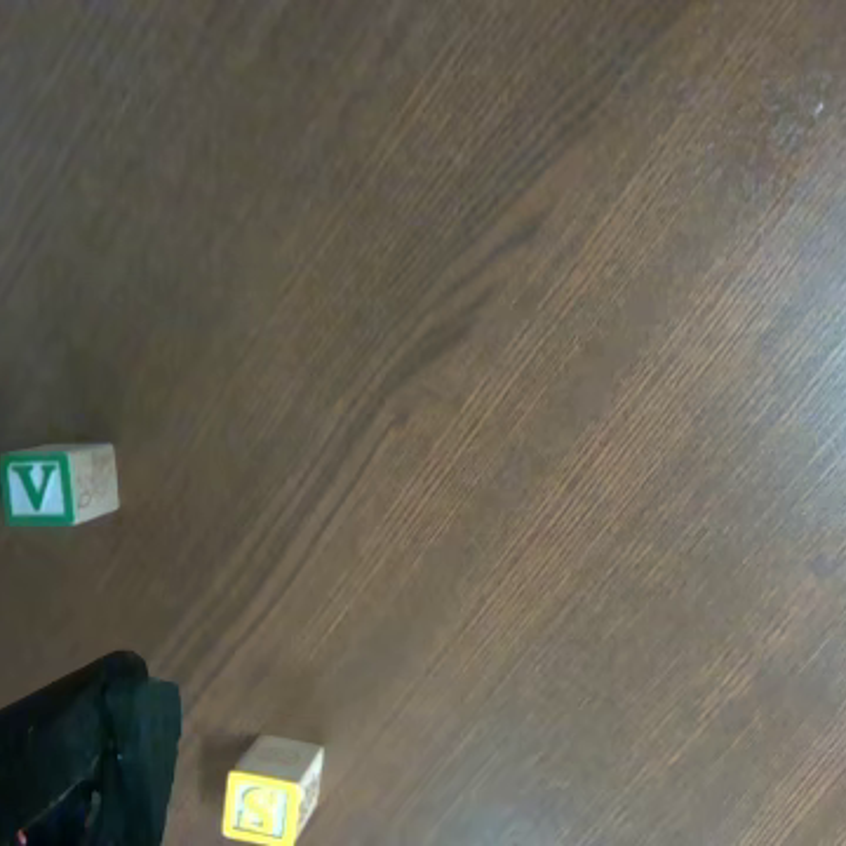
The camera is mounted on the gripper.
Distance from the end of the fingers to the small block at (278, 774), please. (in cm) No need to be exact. 27
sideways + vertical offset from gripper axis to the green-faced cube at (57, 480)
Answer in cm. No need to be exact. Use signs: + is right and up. [-19, -8]
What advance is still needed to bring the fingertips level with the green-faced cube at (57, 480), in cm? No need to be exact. 19
